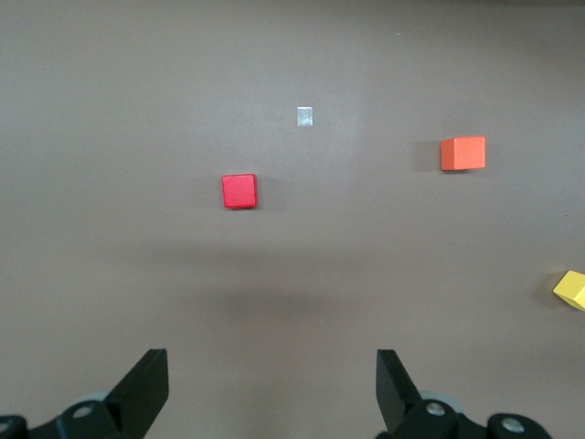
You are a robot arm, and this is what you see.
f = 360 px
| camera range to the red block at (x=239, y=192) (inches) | 20.9 |
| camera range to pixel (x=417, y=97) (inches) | 22.5 |
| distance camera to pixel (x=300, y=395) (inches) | 25.0 |
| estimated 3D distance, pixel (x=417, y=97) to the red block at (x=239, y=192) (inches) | 12.8 |
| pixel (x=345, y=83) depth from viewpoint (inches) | 22.1 |
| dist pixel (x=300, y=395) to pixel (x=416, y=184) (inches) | 16.7 |
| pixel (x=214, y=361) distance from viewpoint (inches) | 24.3 |
